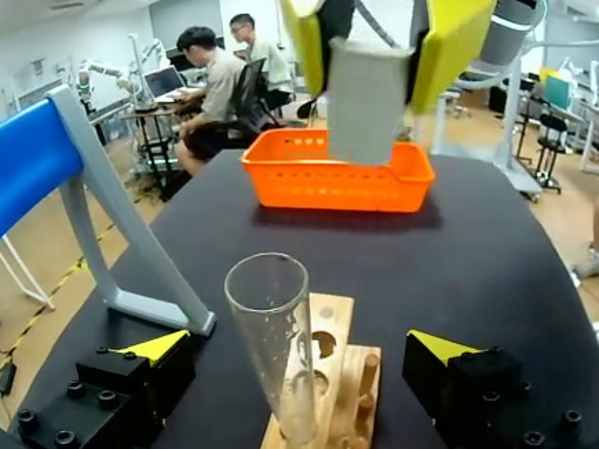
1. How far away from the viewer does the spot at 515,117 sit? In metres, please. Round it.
1.8 meters
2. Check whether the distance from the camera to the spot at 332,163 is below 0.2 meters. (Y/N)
N
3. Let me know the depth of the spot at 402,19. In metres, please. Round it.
3.6 meters
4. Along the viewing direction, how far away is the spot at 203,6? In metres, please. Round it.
4.2 meters
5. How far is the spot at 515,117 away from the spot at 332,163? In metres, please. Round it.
2.3 meters
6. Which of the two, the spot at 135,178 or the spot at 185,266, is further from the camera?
The spot at 135,178
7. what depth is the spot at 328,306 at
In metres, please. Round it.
0.2 meters
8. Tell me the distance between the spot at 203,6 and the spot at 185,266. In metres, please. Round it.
5.9 meters
